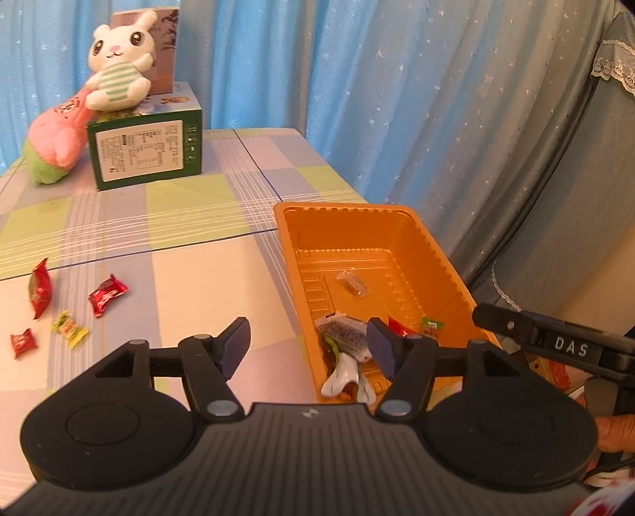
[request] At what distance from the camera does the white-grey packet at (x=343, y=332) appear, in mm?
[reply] 291
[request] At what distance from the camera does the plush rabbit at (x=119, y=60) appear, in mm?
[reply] 331
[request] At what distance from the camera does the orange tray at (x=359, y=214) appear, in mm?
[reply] 414
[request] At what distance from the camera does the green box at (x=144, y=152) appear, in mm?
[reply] 427
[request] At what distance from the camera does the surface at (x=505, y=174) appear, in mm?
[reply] 1037
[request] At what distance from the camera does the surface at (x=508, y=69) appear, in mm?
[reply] 679
